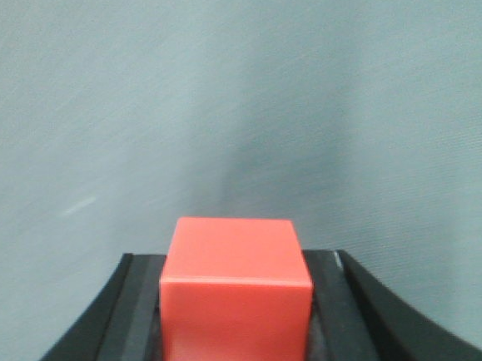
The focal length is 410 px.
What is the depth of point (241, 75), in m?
0.237
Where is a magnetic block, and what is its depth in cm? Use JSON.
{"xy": [237, 282], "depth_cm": 8.9}
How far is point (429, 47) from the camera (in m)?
0.232
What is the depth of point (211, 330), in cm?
9.3
